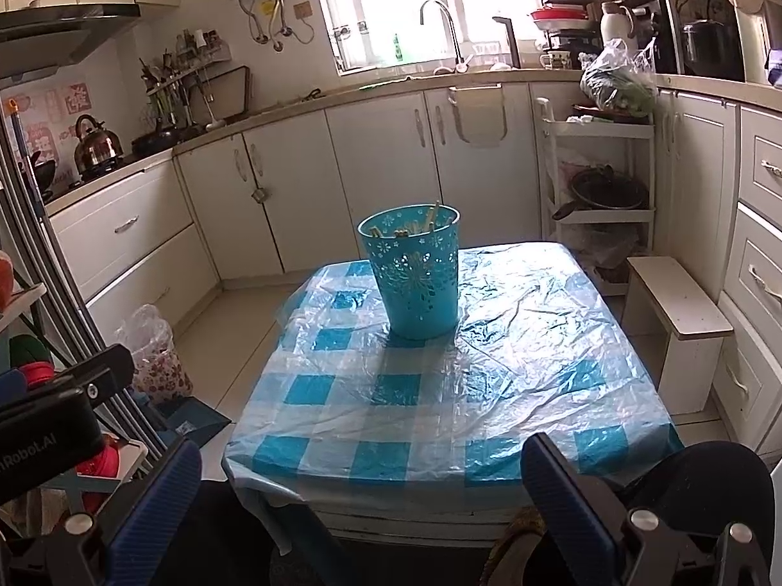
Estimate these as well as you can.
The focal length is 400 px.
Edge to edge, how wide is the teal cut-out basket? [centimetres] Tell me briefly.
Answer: Approximately 10.8 centimetres.
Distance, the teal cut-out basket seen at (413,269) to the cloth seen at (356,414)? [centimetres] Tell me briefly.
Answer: About 18.4 centimetres apart.
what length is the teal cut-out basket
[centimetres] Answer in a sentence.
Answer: That's around 19.0 centimetres.
